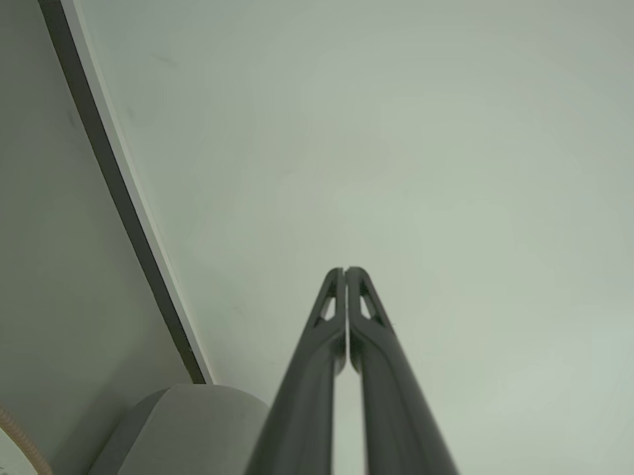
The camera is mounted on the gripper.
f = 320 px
[request] At what distance from the camera does point column 601, row 361 appear? Reply in plain English.
[reply] Measured from the camera, point column 601, row 361 is 78.4 cm away.
[request] At what distance from the camera does point column 43, row 393 appear? Reply in plain English.
[reply] Measured from the camera, point column 43, row 393 is 53.1 cm away.
[request] At what distance from the camera does point column 626, row 270 appear? Reply in plain English.
[reply] Measured from the camera, point column 626, row 270 is 65.8 cm away.
[request] At what distance from the camera does point column 538, row 154 appear? Reply in plain English.
[reply] Measured from the camera, point column 538, row 154 is 57.6 cm away.
[request] At what distance from the camera does point column 621, row 276 appear? Reply in plain English.
[reply] Measured from the camera, point column 621, row 276 is 66.6 cm away.
[request] At what distance from the camera does point column 364, row 92 appear? Reply in plain English.
[reply] Measured from the camera, point column 364, row 92 is 56.2 cm away.
